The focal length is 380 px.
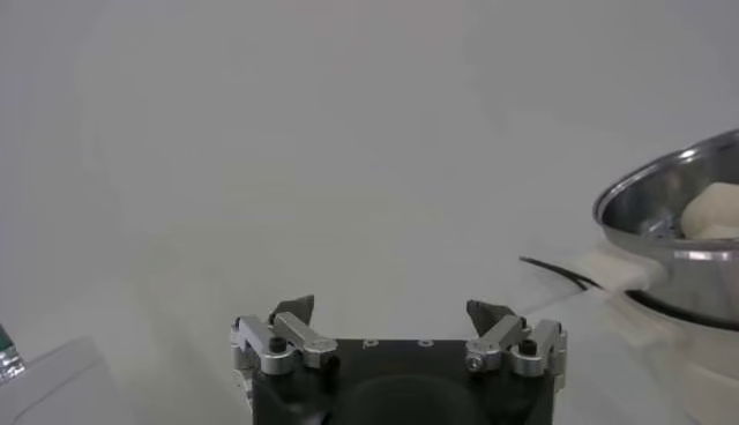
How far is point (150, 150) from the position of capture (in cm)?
63.3

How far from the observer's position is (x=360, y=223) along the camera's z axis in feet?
2.172

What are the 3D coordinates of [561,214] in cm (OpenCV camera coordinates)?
(33.2, 0.0, 66.0)

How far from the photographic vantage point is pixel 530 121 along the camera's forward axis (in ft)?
2.068

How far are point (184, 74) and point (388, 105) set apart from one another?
33.8cm

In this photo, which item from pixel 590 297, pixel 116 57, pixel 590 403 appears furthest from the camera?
pixel 590 297

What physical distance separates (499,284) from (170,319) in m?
0.601

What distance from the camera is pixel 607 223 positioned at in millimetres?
406

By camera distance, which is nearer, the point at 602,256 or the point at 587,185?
the point at 602,256

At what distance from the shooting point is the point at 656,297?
33.8cm

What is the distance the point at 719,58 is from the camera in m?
0.603

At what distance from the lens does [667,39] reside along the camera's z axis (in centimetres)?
60.0

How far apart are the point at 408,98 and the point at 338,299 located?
1.212 feet

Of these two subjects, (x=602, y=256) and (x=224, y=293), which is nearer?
(x=602, y=256)

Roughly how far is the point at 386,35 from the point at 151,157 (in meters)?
0.439

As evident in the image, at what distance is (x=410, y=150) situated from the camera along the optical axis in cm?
64.0

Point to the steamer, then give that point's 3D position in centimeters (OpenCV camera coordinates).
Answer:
(670, 207), at (35.9, -0.8, 45.2)

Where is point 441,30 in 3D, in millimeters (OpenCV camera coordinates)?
(113, -294, 607)
